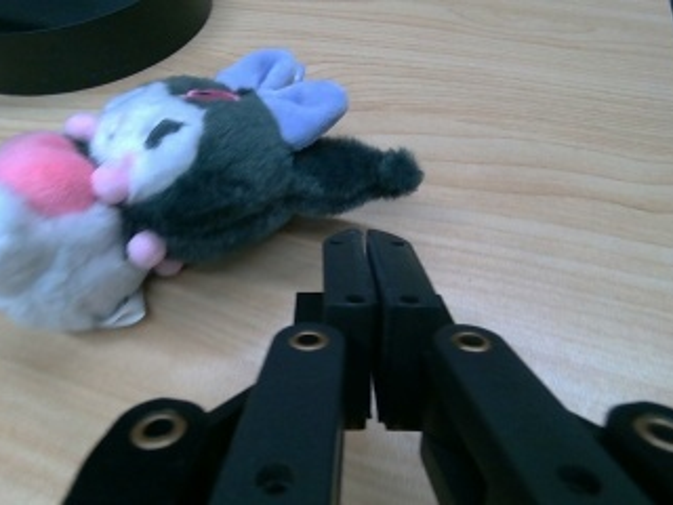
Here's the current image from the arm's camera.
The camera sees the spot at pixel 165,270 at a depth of 15cm.
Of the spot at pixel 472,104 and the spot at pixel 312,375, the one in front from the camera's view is the spot at pixel 312,375.
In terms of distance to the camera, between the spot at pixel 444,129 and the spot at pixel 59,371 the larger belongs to the spot at pixel 444,129.
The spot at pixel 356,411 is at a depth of 8cm.
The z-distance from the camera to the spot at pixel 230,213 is 13cm.
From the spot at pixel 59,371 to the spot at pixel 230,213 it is 7cm.
